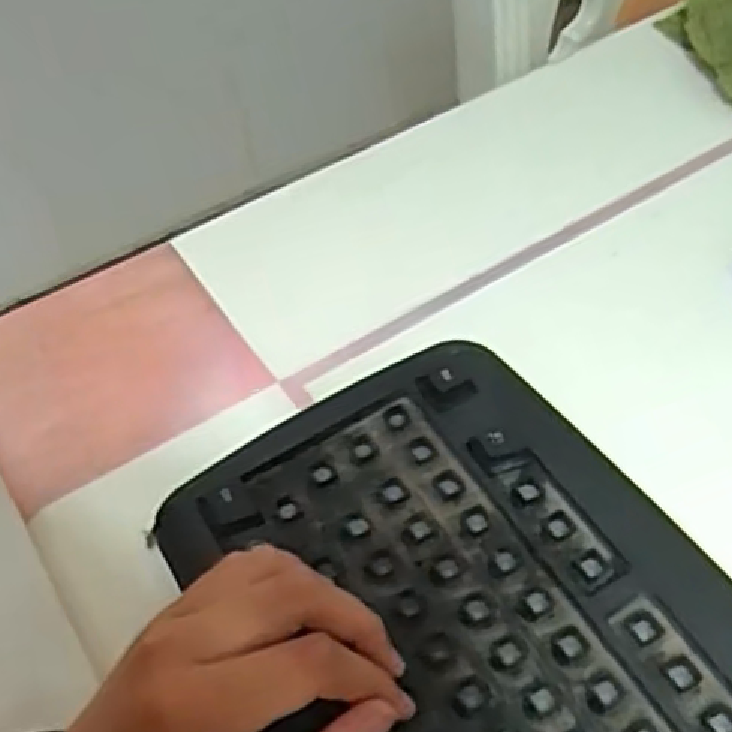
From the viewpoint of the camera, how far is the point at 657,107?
1.794 feet

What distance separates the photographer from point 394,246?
55.1 centimetres

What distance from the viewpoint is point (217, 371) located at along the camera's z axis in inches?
16.85

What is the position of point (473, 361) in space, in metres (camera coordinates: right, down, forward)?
(0.045, -0.002, 0.392)

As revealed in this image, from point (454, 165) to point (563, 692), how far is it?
0.317 metres

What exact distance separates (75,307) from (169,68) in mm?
420

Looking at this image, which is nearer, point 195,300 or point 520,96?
point 195,300

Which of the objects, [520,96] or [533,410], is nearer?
[533,410]

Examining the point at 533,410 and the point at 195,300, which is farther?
the point at 195,300

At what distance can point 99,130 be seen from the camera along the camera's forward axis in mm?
870

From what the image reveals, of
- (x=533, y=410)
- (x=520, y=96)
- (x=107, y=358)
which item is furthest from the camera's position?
(x=520, y=96)

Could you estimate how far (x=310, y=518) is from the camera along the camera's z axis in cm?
36.2

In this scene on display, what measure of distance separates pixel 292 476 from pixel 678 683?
0.160 meters

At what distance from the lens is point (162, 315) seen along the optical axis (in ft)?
1.452

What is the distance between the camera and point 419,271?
1.861 ft

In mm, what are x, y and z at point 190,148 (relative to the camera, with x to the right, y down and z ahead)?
(-168, -211, 928)

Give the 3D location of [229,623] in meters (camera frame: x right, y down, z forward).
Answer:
(-0.041, 0.078, 0.293)

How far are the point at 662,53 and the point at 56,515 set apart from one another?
0.421 metres

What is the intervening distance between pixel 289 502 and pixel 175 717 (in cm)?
10.6

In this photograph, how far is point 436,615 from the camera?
1.098ft

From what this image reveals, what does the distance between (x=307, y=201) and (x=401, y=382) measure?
0.502 ft

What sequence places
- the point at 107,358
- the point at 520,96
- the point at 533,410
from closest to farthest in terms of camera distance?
the point at 533,410
the point at 107,358
the point at 520,96

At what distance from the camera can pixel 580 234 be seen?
0.463 meters
